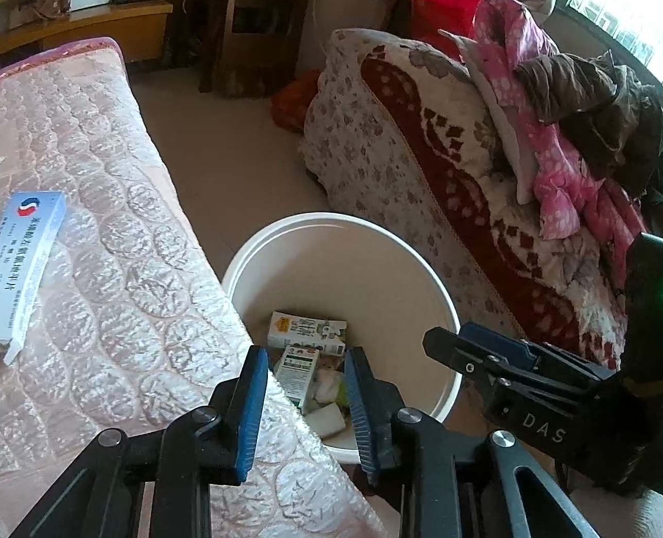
Question: Depth to the surface at (503, 400), please.
A: 111 mm
B: 74 mm
C: 49 mm
Answer: A

Question: Can you measure the surface at (236, 32) to the surface at (503, 400)?
A: 1438 mm
B: 6392 mm
C: 3032 mm
D: 682 mm
Answer: A

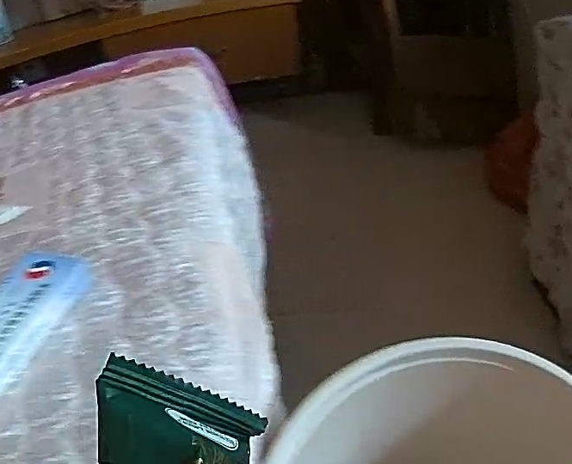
Question: Depth to the surface at (50, 303), please.
A: 267 mm
B: 122 mm
Answer: A

Question: Can you measure the surface at (378, 241) to the surface at (50, 303)?
A: 1404 mm
B: 884 mm
Answer: B

